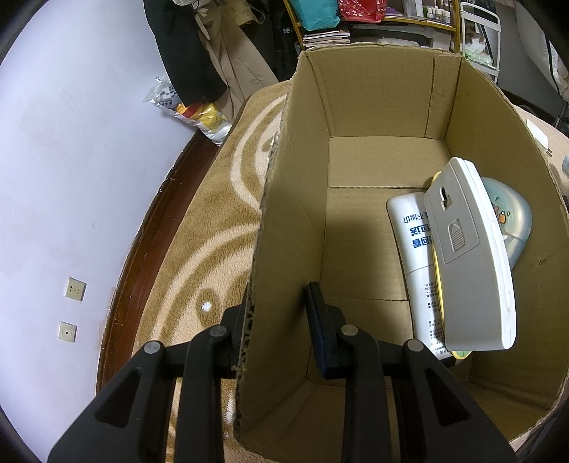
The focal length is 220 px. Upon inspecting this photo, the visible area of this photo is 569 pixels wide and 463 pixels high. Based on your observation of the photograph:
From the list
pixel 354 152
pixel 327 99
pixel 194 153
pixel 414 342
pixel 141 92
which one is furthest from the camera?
pixel 194 153

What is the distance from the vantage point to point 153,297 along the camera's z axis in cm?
23.9

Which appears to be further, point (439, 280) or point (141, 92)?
point (141, 92)

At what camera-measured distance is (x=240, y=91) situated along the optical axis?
0.813m

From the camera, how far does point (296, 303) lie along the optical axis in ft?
0.359

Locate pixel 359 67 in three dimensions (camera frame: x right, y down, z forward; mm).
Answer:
(64, -135, 134)

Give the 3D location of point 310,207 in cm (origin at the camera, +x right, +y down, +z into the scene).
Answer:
(1.8, -1.5, 13.5)

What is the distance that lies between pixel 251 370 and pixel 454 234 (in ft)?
0.438

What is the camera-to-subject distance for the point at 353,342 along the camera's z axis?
0.068 metres

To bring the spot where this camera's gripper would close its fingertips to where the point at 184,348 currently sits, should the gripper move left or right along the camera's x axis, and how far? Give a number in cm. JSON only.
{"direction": "left", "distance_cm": 3.7}

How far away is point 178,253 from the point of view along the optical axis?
0.831 feet

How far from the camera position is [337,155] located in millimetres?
206

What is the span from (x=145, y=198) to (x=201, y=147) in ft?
1.340

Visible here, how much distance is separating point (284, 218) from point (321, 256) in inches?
3.22

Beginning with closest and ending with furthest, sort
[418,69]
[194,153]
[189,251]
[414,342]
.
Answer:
[414,342] → [418,69] → [189,251] → [194,153]

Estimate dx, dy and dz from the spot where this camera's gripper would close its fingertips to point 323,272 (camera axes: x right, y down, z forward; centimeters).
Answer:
(3.3, -0.3, 3.8)

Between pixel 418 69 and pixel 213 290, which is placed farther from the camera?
pixel 213 290

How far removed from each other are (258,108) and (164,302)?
0.344 metres

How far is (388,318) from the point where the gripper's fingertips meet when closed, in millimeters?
83

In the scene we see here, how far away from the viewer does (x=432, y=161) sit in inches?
6.77

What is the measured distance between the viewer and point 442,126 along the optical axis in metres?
0.160

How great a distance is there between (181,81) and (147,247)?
74.9 centimetres

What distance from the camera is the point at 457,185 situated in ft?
0.318

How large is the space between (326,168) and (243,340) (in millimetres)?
167

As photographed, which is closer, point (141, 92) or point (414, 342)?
point (414, 342)

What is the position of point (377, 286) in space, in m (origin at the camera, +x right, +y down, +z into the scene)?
(0.072, 0.040, 0.150)

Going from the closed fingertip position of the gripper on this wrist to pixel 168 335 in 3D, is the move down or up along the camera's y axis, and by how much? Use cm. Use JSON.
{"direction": "down", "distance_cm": 8.2}
